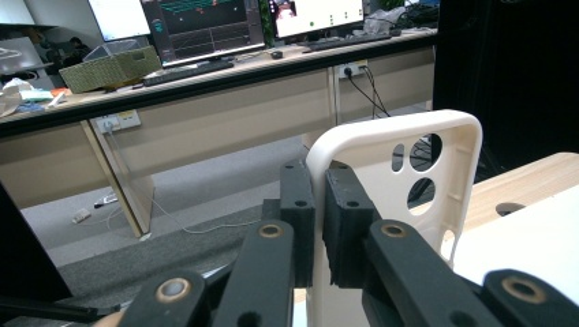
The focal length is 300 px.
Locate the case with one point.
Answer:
(411, 169)

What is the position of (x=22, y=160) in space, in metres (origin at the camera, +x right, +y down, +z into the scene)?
(-1.112, -0.014, 1.231)

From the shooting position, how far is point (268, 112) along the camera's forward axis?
160.0 cm

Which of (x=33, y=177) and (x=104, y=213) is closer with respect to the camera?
(x=33, y=177)

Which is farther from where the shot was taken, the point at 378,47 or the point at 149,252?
the point at 149,252

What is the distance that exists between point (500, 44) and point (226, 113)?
1250 millimetres

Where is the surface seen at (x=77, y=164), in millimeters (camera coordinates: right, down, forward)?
(-945, 3, 1319)

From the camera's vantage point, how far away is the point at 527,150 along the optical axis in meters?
1.266

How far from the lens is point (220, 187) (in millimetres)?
1969

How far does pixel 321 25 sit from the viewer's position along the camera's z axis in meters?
1.804

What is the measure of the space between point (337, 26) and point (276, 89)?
2.175 ft

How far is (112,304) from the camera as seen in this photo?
47.14 inches

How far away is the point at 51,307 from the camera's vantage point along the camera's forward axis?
102.6 centimetres

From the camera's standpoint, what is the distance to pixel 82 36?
4.382 metres

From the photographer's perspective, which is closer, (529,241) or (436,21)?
(529,241)

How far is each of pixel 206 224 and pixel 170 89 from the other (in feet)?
2.978

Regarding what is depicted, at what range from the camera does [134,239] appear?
1.551 metres

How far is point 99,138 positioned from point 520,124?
183.3 cm
